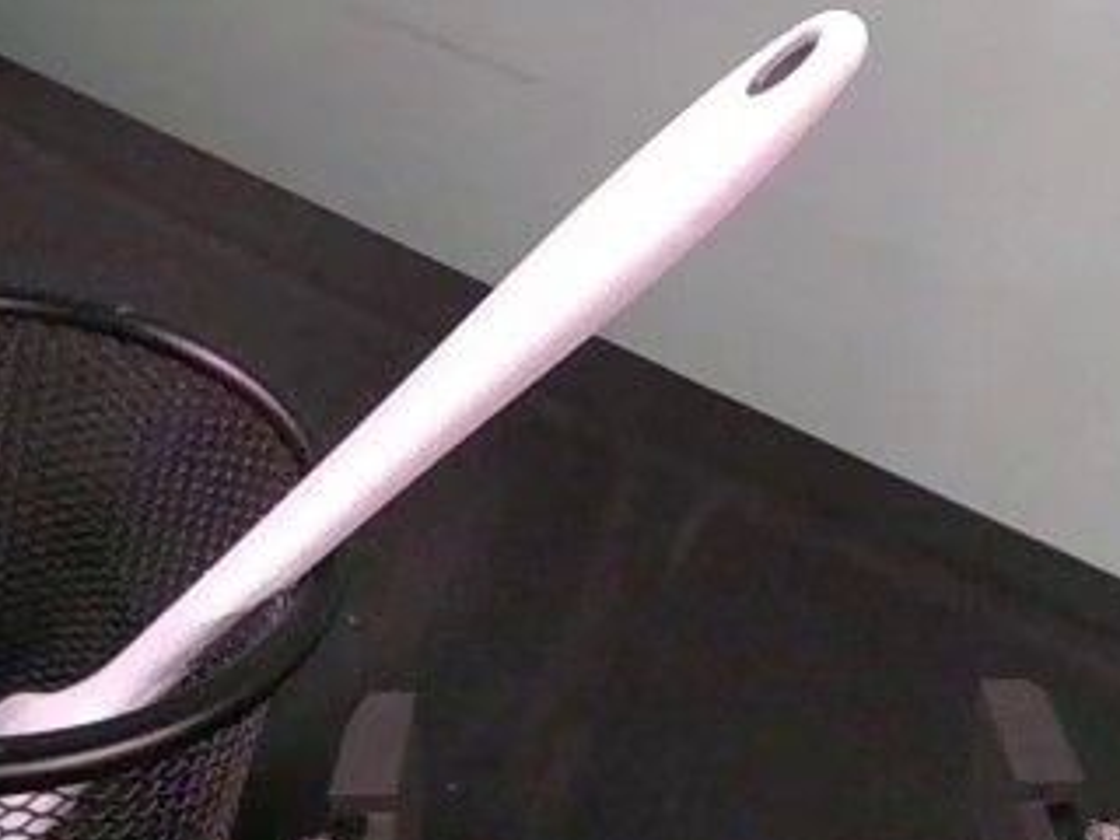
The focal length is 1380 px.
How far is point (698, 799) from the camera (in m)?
0.30
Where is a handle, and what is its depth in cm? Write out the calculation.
Pixel: (663, 201)
Edges: (427, 357), (485, 422)
Span in pixels = sqrt((485 - 427)^2 + (422 - 357)^2) = 87 px
Physical span: about 1.1 cm
Depth = focal length * physical span / span in pixels = 1380 * 1.1 / 87 = 17.4 cm
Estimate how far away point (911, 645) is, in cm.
35.7
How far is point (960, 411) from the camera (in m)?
0.74
